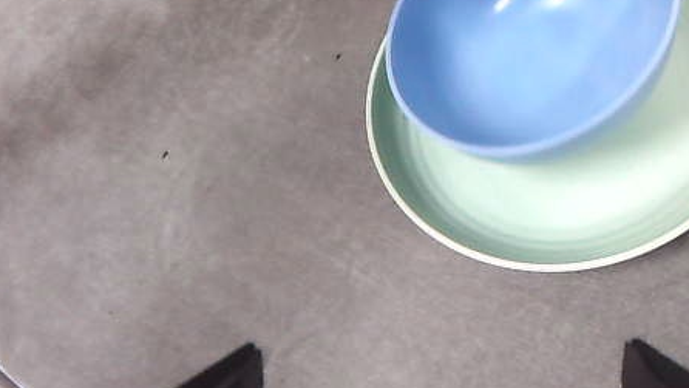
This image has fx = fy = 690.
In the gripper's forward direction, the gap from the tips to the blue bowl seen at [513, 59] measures 265 mm.
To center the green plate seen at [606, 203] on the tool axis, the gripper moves 79 mm to the right and 53 mm down.
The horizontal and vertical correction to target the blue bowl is 38 mm to the right and 7 mm up.
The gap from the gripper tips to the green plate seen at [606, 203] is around 229 mm.
